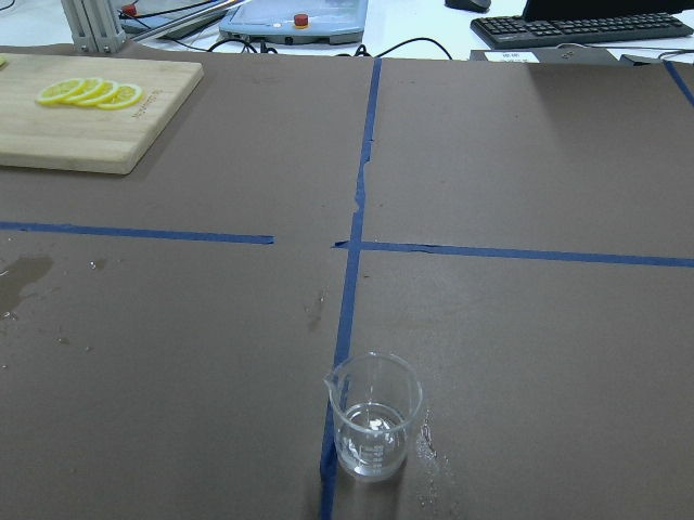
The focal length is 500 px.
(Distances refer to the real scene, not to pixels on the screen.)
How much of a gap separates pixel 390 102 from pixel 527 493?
18.68 inches

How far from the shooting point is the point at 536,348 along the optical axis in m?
0.358

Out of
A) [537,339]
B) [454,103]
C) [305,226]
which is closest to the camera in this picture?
[537,339]

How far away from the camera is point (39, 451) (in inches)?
11.92

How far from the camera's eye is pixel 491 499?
283 mm

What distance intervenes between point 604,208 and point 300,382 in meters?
0.333

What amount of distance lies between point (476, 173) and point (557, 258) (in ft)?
0.434

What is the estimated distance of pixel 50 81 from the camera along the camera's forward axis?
62.6 cm

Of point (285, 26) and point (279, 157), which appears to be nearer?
point (279, 157)

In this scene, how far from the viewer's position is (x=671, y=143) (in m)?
0.555

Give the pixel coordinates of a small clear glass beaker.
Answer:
[372,416]

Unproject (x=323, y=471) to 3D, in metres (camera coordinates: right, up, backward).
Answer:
(-0.014, -0.126, -0.295)

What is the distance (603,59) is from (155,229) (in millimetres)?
743

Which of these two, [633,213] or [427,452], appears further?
[633,213]

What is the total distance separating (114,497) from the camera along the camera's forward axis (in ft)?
0.930

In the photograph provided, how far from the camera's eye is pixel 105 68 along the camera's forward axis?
0.651m

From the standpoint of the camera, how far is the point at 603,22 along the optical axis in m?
1.052

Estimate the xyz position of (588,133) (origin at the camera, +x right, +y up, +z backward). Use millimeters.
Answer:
(273, 142, -571)
